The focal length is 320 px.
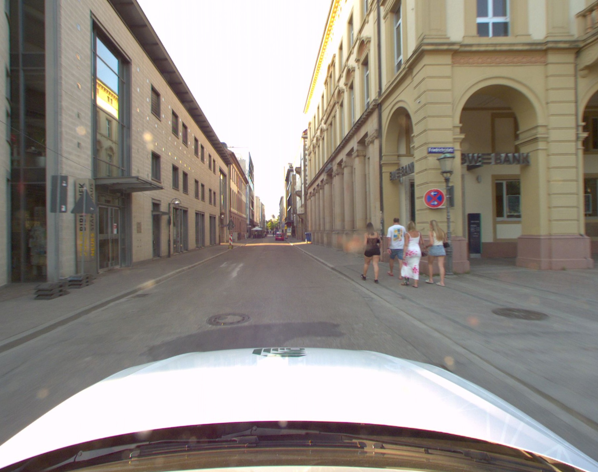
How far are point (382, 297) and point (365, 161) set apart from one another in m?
12.5

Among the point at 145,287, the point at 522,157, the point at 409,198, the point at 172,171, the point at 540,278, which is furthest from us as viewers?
the point at 172,171

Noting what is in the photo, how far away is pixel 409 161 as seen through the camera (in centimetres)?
1218

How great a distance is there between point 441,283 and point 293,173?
190ft

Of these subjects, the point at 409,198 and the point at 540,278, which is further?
the point at 409,198

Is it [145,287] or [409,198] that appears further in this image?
[409,198]

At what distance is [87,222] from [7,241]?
80.0 inches

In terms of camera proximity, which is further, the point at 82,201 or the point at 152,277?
the point at 152,277

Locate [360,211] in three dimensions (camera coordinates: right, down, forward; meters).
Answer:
(3.34, -1.36, 18.17)

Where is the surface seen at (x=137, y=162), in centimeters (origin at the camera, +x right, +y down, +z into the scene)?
(-787, -353, 1484)

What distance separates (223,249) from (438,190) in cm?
2048

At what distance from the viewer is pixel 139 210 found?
15.0 metres

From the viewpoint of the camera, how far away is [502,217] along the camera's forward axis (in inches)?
600

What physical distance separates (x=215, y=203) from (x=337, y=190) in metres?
17.3

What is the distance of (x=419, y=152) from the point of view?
10840 mm

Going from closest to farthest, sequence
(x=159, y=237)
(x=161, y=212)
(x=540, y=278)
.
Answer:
(x=540, y=278), (x=161, y=212), (x=159, y=237)

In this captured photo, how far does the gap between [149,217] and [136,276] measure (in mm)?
6398

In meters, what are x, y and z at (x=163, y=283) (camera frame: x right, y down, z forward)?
(-4.39, 1.51, 10.00)

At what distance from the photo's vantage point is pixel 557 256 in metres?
10.7

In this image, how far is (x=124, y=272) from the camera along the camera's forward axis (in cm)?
1182

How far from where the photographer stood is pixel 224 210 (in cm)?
4297

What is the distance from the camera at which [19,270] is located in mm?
9556

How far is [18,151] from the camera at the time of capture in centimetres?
945
